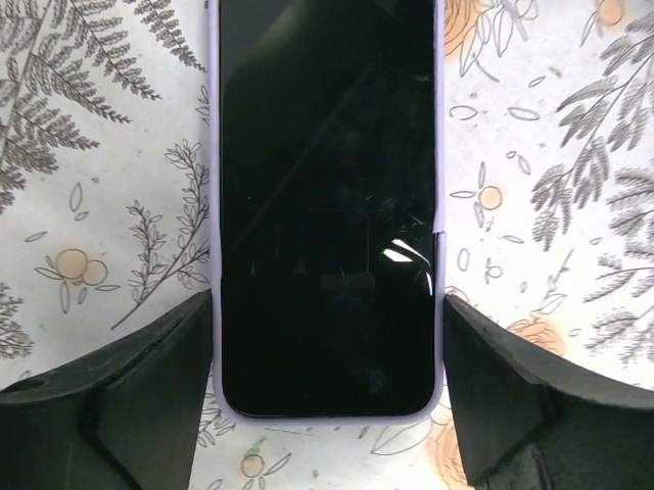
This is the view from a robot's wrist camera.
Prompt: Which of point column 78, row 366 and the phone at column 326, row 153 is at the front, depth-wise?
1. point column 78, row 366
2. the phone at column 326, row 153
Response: 1

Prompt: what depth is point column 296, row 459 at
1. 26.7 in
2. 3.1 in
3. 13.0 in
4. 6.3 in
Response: 4

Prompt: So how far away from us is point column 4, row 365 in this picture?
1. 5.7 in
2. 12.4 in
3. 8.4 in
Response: 1

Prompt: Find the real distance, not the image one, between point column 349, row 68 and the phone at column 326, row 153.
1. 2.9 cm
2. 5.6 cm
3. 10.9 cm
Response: 1

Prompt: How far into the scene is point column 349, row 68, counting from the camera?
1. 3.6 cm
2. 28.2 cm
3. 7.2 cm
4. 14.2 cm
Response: 4

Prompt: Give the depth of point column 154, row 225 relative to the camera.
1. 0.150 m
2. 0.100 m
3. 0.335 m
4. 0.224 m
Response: 1

